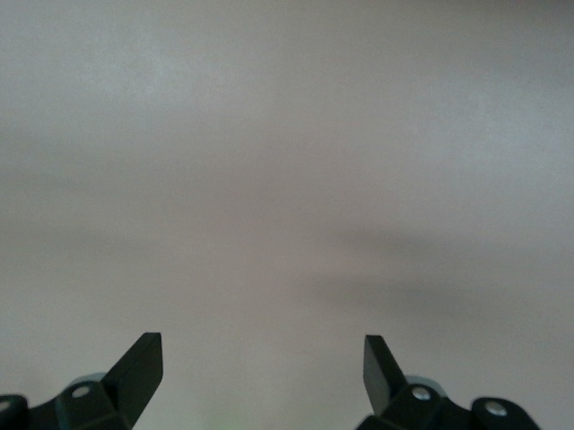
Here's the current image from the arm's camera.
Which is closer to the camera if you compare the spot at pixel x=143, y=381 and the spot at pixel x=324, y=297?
Going with the spot at pixel x=143, y=381.

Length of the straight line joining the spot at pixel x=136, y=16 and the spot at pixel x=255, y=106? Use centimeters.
Close to 20.1 cm.

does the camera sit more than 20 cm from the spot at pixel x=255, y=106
yep

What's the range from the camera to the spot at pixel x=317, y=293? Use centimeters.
Approximately 56.7 cm.

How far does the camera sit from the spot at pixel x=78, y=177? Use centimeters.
52.3 cm from the camera.

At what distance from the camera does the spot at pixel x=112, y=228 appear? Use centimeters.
Its depth is about 54.1 cm.

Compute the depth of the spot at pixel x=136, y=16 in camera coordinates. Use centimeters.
47.5 cm from the camera.

